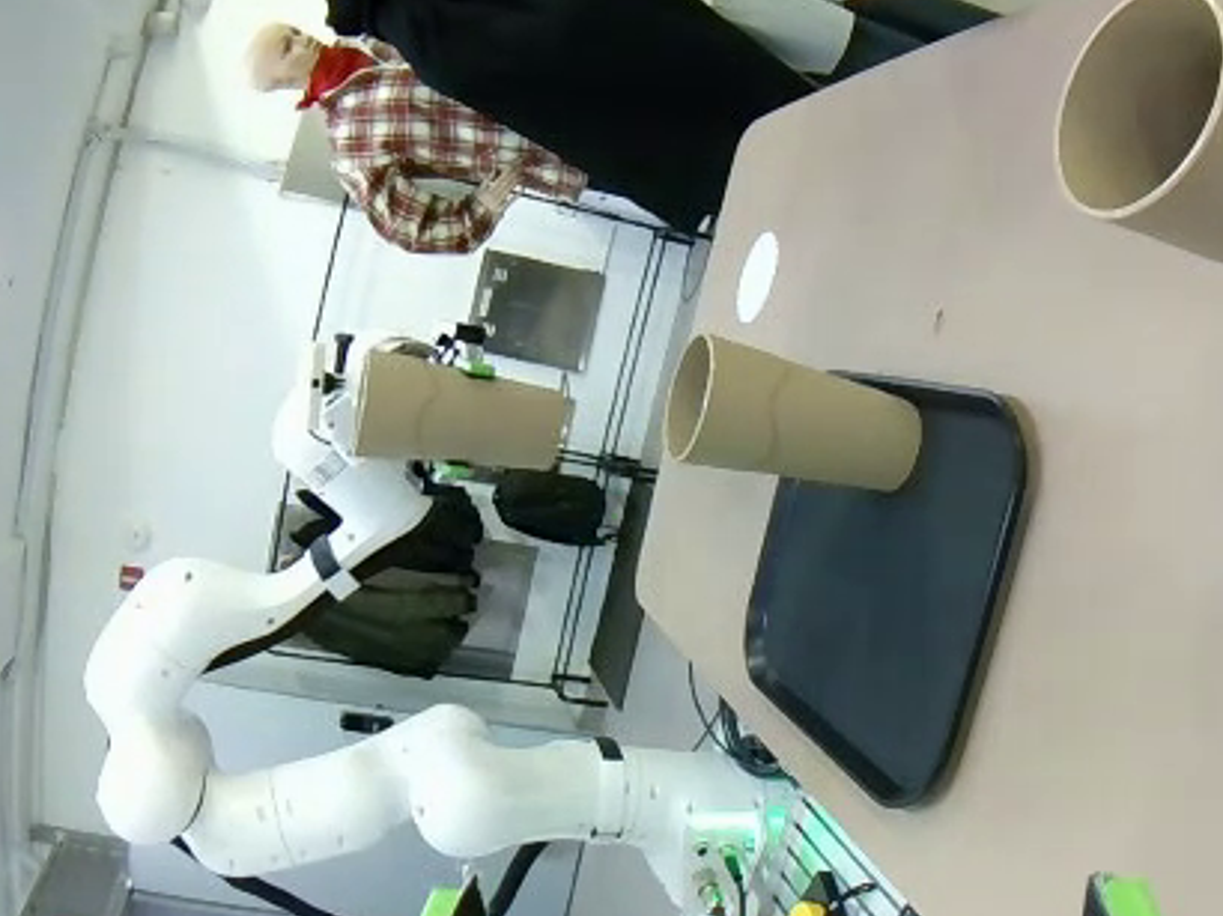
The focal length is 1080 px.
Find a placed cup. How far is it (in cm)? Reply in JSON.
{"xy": [765, 413], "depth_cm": 66.1}
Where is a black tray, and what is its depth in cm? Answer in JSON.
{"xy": [878, 586], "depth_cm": 74.5}
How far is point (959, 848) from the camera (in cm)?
60.8
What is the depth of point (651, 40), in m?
1.76
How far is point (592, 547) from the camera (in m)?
4.61
